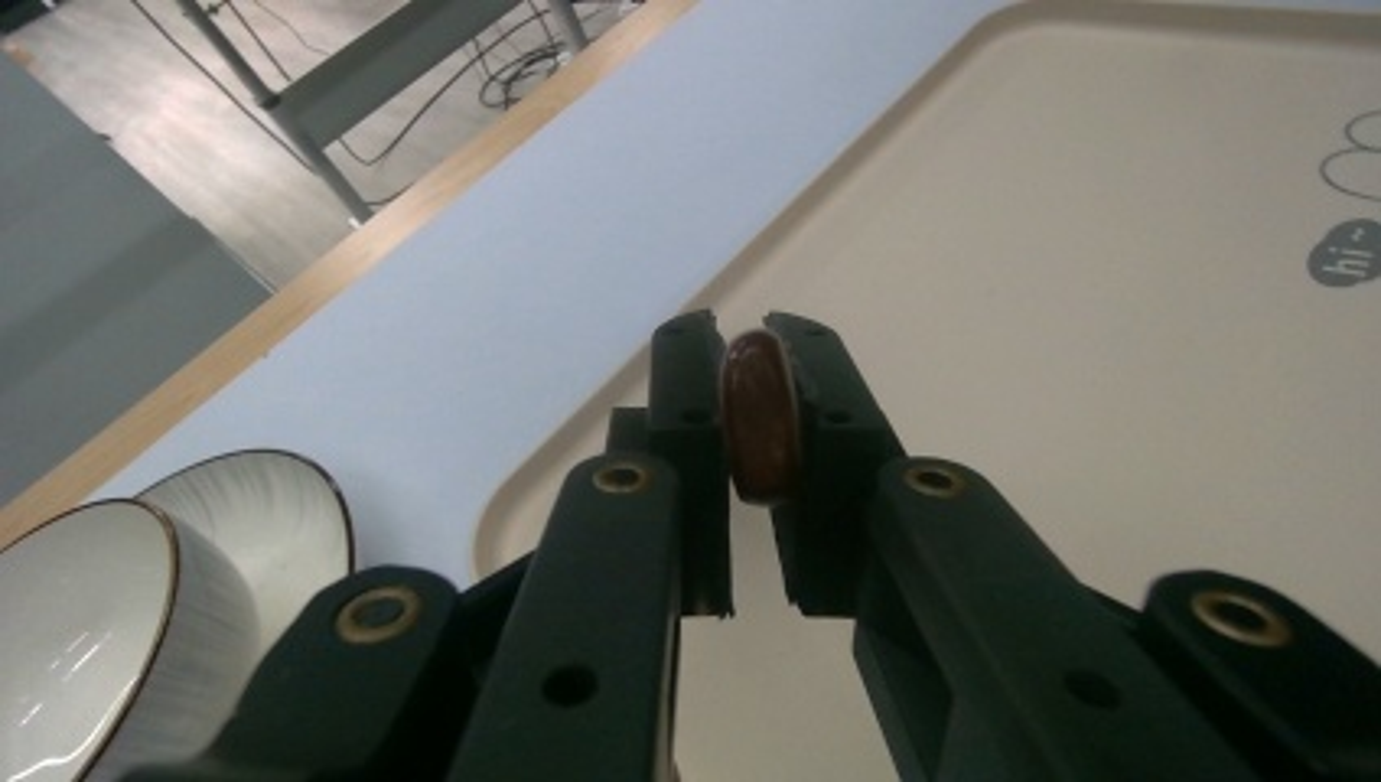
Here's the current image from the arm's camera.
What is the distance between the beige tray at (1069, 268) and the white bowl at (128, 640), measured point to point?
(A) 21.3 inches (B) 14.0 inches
B

